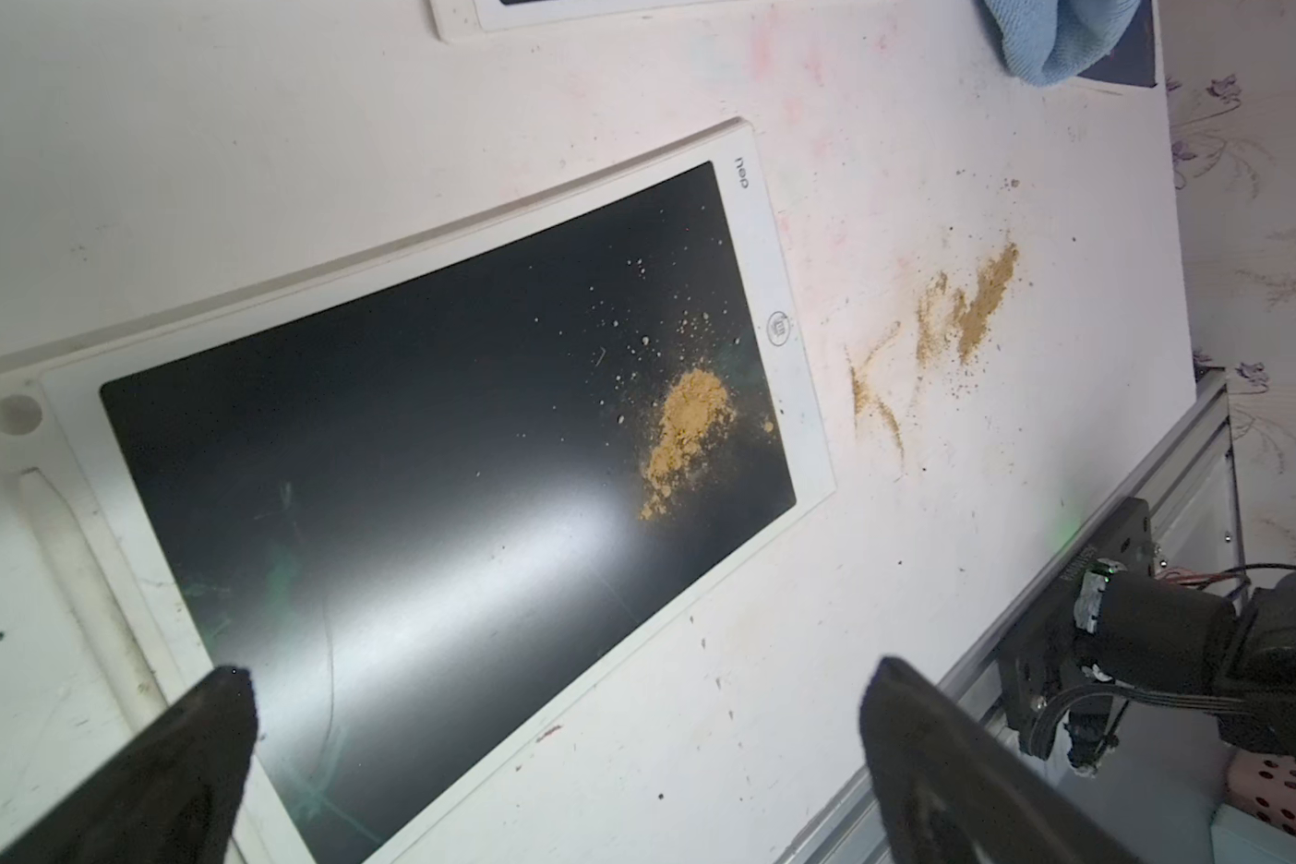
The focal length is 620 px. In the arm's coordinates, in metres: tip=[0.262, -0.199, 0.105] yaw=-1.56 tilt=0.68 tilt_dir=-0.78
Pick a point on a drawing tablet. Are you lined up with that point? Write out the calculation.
Drawing tablet: pixel (434, 515)
Going straight down, the gripper lands at: (391, 524)
Error right in the image: about 0.013 m
Error up in the image: about 0.000 m
Image right, in the arm's axes = (cos(yaw), sin(yaw)) = (cos(-1.56), sin(-1.56)) = (0.011, -1.000)
Image up, in the arm's axes = (-sin(yaw), cos(yaw)) = (1.000, 0.011)
Move = error right * image right + error up * image up = 0.013 * (0.011, -1.000) + 0.000 * (1.000, 0.011) = (0.000, -0.013) m
New position = tip + move = (0.262, -0.199) + (0.000, -0.013) = (0.262, -0.212) m
Length of the move = sqrt(0.000^2 + (-0.013)^2) = 0.013 m
Lined up (within 0.02 m)? 0.013 < 0.02, so yes
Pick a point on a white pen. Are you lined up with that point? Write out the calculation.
White pen: pixel (79, 563)
Going straight down, the gripper lands at: (391, 524)
Error right in the image: about -0.073 m
Error up in the image: about 0.001 m
Image right, in the arm's axes = (cos(yaw), sin(yaw)) = (cos(-1.56), sin(-1.56)) = (0.011, -1.000)
Image up, in the arm's axes = (-sin(yaw), cos(yaw)) = (1.000, 0.011)
Move = error right * image right + error up * image up = -0.073 * (0.011, -1.000) + 0.001 * (1.000, 0.011) = (0.000, 0.073) m
New position = tip + move = (0.262, -0.199) + (0.000, 0.073) = (0.262, -0.126) m
Length of the move = sqrt(0.000^2 + 0.073^2) = 0.073 m
Lined up (within 0.02 m)? 0.073 >= 0.02, so no
